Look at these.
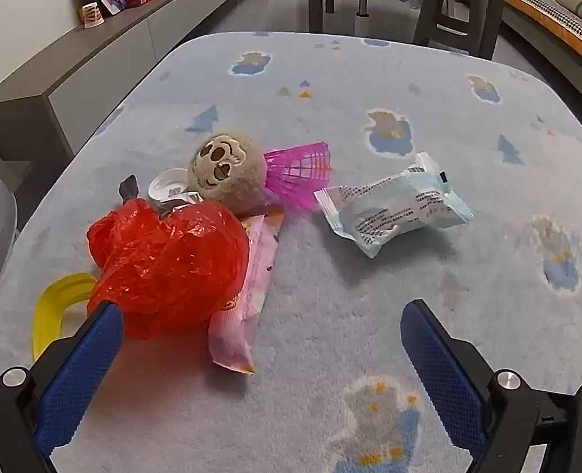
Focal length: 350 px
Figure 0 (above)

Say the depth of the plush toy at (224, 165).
24.9 centimeters

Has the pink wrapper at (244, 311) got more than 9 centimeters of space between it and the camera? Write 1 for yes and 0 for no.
1

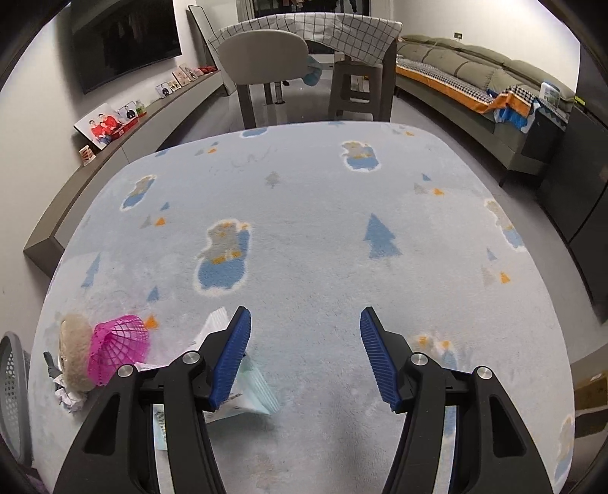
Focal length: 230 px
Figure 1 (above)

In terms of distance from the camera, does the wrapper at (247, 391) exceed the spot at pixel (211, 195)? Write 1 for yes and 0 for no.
0

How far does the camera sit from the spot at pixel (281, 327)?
17.0 centimeters

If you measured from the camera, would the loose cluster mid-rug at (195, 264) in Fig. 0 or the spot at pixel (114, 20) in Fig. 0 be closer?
the loose cluster mid-rug at (195, 264) in Fig. 0

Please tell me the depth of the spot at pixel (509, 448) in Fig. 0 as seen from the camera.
4.8 centimeters

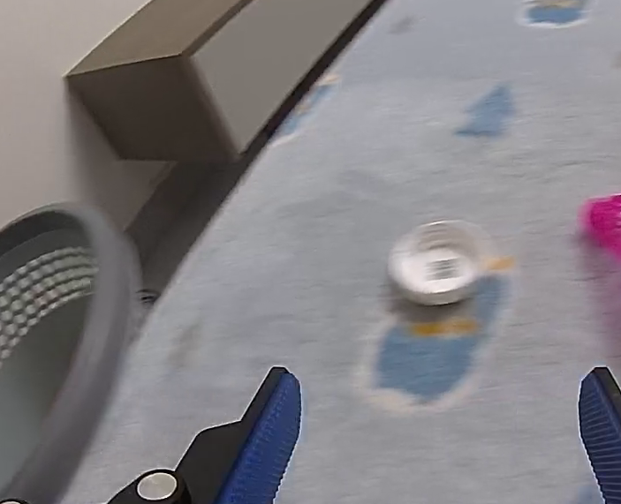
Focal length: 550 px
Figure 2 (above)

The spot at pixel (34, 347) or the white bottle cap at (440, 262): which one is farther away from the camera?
the spot at pixel (34, 347)

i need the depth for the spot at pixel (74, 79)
85.6 centimeters

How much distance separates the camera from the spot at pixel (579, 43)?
32.4 centimeters

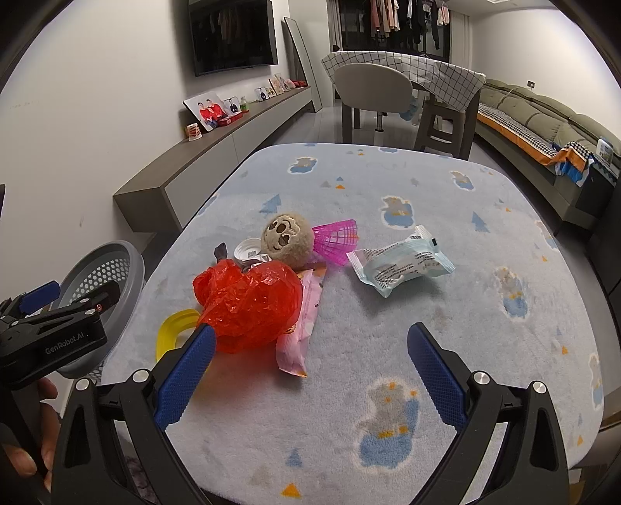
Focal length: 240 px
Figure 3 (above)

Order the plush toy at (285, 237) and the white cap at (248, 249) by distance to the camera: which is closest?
the plush toy

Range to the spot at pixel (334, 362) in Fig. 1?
15.2 centimeters

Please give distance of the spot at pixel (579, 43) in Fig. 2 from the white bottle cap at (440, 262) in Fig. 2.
21.1 centimeters

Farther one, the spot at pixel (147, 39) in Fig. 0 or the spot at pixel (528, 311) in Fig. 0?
the spot at pixel (147, 39) in Fig. 0

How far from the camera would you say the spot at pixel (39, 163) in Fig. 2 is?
85.3 centimeters

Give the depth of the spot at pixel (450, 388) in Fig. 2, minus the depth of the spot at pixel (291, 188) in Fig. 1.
-5.8 centimeters

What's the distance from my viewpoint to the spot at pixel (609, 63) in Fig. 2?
30.0 centimeters

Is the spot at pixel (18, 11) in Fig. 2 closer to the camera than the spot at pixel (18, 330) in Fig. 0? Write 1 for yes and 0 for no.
0

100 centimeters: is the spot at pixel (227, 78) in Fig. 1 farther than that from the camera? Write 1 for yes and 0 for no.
1

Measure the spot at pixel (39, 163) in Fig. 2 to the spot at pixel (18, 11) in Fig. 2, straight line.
26.3 centimeters

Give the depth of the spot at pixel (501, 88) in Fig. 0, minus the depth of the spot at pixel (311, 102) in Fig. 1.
-142.5 centimeters

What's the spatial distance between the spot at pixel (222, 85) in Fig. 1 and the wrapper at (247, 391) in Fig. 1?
314.0 centimeters

